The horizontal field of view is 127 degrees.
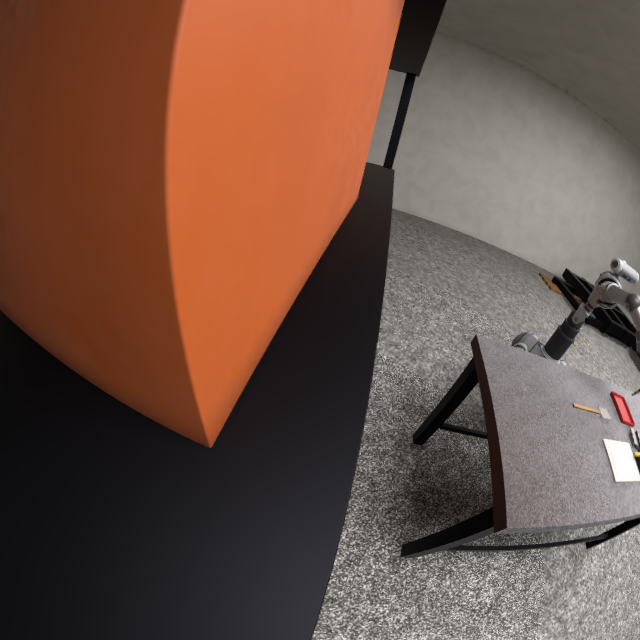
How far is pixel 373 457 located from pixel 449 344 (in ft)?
4.556

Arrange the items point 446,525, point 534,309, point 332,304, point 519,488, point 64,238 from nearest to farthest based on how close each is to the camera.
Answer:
point 64,238 → point 332,304 → point 519,488 → point 446,525 → point 534,309

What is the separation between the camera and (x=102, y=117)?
0.212 ft

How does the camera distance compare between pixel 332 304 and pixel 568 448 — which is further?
pixel 568 448

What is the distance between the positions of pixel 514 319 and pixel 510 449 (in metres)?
3.014

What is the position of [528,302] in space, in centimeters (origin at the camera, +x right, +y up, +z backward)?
(316.3, 26.5, -358.9)

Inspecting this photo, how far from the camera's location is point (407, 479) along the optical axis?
1407mm

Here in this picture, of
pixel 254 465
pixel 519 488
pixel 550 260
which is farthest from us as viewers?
pixel 550 260

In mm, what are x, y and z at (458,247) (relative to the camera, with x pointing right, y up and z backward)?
(2475, 1296, -4650)

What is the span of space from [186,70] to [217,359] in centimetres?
15.0

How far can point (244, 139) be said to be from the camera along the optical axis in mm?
111

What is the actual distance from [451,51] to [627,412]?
20.258 feet

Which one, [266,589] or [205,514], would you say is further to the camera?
[205,514]

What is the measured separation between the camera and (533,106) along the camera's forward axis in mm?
3467

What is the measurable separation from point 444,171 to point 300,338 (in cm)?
606.6

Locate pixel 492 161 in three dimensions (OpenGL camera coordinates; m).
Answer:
(3.468, 3.187, -4.478)

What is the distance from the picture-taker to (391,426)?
1680mm

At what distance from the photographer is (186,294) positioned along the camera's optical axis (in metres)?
0.113

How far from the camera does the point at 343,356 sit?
29.6 centimetres

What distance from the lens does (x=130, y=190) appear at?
3.20 inches

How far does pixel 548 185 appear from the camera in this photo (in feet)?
14.105

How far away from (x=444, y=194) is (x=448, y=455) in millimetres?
5317
